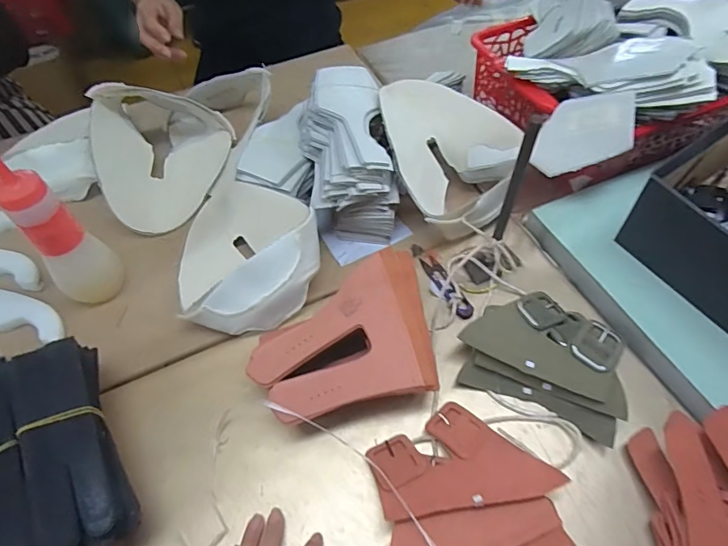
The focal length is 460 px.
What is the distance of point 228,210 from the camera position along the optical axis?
2.033 ft

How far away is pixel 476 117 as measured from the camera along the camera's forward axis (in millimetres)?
594

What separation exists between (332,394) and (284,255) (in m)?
0.162

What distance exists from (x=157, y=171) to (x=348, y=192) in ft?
1.046

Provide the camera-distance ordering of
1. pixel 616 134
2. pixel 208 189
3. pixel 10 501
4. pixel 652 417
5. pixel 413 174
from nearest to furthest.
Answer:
1. pixel 10 501
2. pixel 652 417
3. pixel 616 134
4. pixel 413 174
5. pixel 208 189

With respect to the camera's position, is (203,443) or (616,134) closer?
(203,443)

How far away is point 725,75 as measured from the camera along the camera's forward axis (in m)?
0.569

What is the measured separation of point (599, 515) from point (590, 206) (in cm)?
36.1

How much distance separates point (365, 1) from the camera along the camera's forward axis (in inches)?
90.47

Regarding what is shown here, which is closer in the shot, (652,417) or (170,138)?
(652,417)

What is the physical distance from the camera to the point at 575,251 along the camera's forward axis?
0.550 metres

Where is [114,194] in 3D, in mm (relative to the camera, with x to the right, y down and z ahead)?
(-335, -106, 617)

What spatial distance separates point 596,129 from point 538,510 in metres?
0.413

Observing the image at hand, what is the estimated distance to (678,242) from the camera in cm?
48.1

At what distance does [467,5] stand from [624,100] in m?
0.649

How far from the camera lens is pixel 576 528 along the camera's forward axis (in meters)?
0.410

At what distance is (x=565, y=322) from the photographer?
1.610 ft

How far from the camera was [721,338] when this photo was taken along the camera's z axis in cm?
48.1

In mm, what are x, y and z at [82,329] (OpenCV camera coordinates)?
(-326, 66, 533)

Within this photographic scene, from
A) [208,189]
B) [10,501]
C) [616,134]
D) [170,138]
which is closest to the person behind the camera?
[10,501]

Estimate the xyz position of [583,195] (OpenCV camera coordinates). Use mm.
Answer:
(290, -103, 608)

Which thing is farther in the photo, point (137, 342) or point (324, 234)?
point (324, 234)

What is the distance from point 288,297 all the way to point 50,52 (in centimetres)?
194.3
